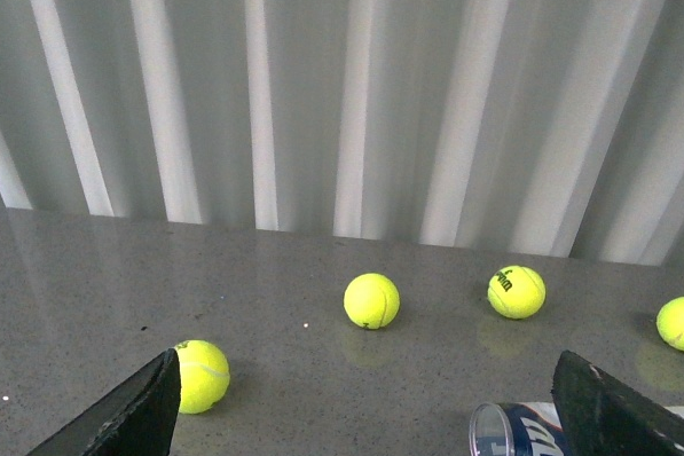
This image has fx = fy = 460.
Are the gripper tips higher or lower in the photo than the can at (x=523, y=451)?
higher
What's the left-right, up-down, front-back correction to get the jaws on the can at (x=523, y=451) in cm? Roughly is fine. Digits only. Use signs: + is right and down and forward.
[14, 21, 15]
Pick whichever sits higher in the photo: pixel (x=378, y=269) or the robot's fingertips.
pixel (x=378, y=269)
